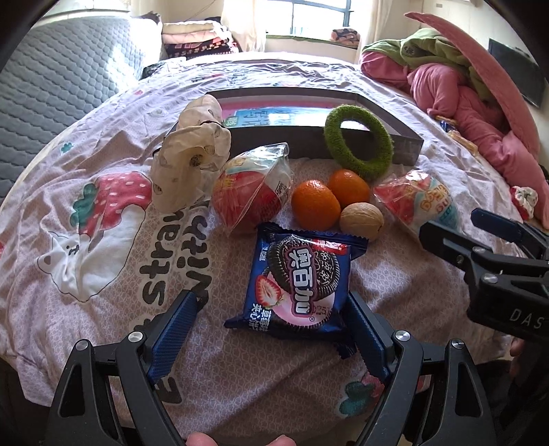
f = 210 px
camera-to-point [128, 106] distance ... 374 millimeters
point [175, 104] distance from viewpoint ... 336 millimeters
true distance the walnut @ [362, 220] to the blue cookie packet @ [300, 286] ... 69 millimeters
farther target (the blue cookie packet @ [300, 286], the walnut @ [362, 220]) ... the walnut
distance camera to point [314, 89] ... 329 millimeters
